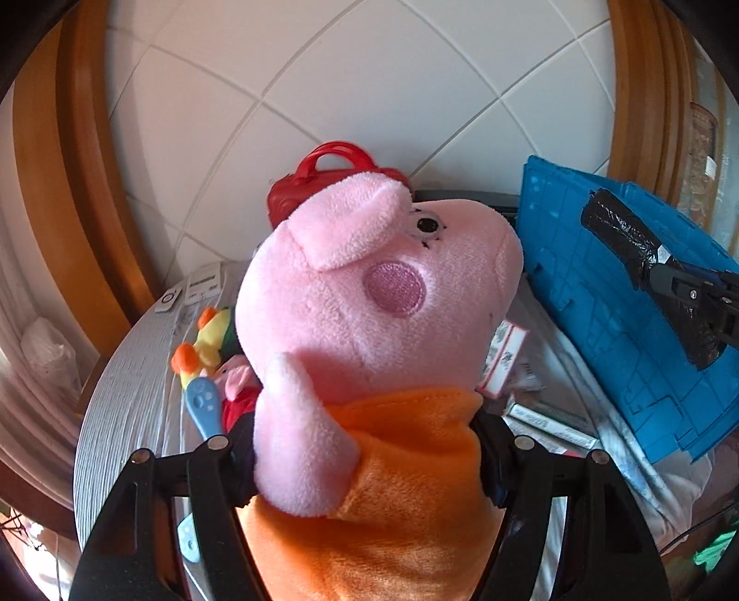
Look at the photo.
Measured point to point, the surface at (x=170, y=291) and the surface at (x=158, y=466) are 77 cm apart.
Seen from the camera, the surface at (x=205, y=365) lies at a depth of 37 cm.
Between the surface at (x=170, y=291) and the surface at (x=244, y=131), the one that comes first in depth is the surface at (x=244, y=131).
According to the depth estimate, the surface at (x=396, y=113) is 56 cm from the camera.
